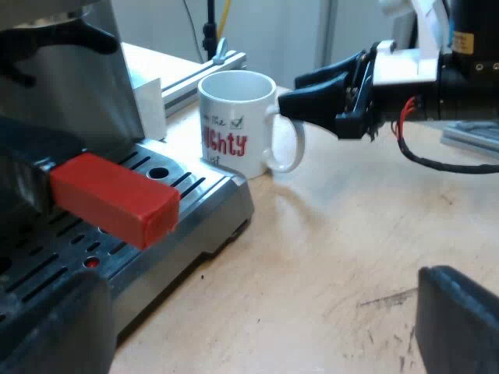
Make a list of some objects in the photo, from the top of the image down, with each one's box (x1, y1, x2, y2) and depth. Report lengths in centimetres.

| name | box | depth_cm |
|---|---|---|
| silver espresso machine | [0, 0, 253, 372] | 36.7 |
| red block | [50, 153, 180, 249] | 16.2 |

